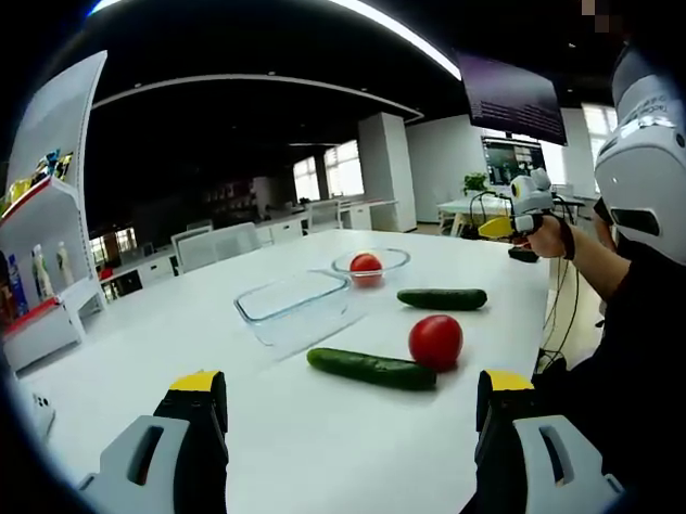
deeper object, point [284, 196] vs point [359, 418] ... point [284, 196]
range to point [472, 124] ... 61.6cm
camera-to-point [226, 202] distance ... 358.7cm
range offset point [358, 131] behind point [482, 363] ... 412.1cm
